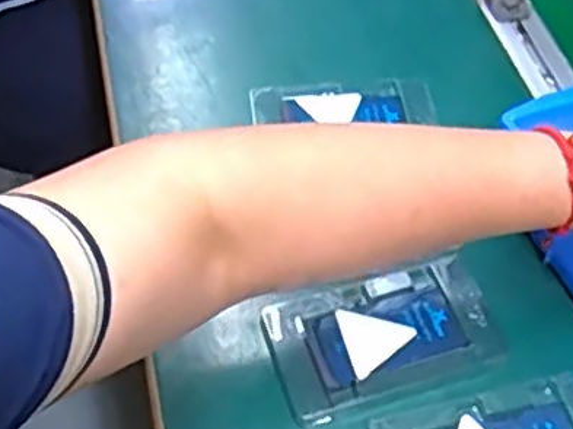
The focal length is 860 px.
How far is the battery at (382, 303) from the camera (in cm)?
49.5
